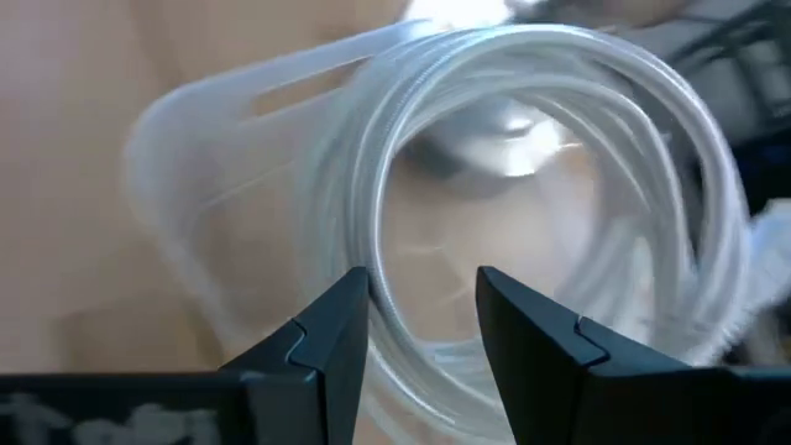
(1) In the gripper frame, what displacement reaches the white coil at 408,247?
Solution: Left 0.2 cm, then down 3.6 cm, then forward 10.6 cm.
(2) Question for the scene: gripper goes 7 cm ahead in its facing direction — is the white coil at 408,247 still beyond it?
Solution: Yes.
